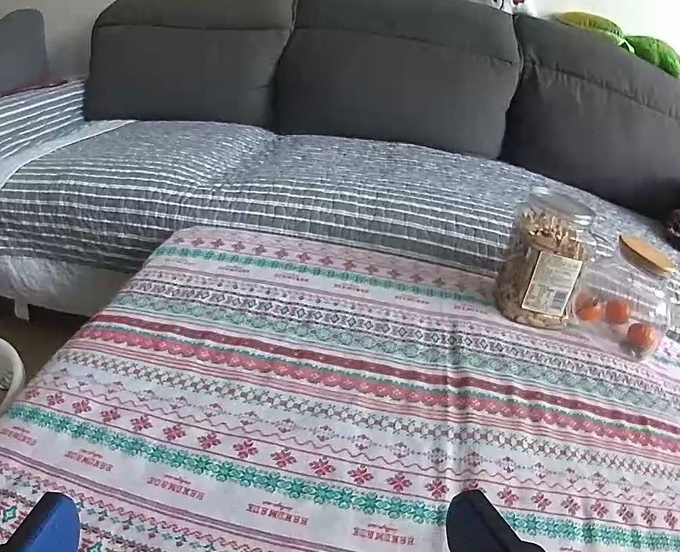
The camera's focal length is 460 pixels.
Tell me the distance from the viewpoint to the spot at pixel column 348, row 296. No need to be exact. 52 centimetres
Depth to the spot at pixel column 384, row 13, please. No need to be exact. 102 centimetres
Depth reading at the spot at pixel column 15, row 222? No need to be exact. 71 centimetres
